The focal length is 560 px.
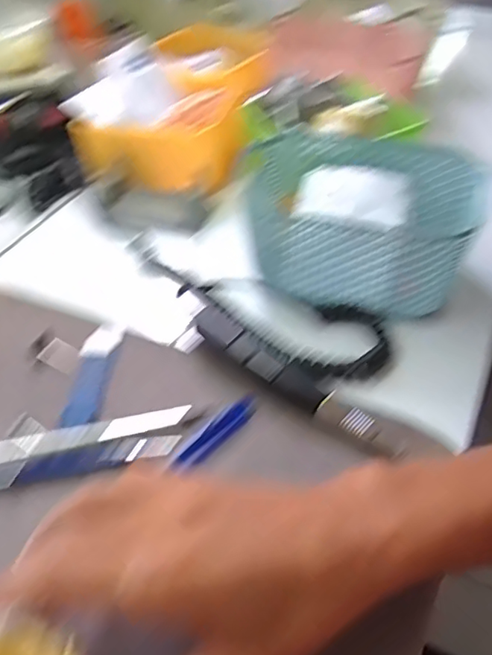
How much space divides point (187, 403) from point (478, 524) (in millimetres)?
179

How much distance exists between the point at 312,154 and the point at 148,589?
0.352m

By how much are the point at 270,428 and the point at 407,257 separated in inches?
5.73

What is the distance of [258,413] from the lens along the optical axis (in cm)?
34.0

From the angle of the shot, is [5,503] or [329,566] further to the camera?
[5,503]

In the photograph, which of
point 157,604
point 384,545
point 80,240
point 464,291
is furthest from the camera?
point 80,240

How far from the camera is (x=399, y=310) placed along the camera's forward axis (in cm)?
40.0

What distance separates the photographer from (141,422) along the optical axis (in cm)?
33.7

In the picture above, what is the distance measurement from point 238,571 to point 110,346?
22.3cm

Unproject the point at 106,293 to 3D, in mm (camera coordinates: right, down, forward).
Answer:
(-110, -26, 442)

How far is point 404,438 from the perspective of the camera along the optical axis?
1.066 feet

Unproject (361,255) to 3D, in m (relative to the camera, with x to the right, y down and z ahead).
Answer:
(0.078, -0.048, 0.377)

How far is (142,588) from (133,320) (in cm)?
25.6

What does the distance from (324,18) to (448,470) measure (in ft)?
1.837

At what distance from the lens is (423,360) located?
0.387 m

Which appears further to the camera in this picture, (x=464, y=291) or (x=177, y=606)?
(x=464, y=291)

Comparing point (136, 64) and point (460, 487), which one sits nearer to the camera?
point (460, 487)

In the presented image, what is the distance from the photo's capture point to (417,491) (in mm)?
242

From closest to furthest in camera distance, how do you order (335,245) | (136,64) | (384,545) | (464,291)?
(384,545) < (335,245) < (464,291) < (136,64)

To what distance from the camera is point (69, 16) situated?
700mm

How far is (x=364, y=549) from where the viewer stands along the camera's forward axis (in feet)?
0.725

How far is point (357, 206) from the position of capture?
432 mm

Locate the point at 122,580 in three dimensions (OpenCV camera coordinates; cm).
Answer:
(-4.5, 9.3, 19.9)
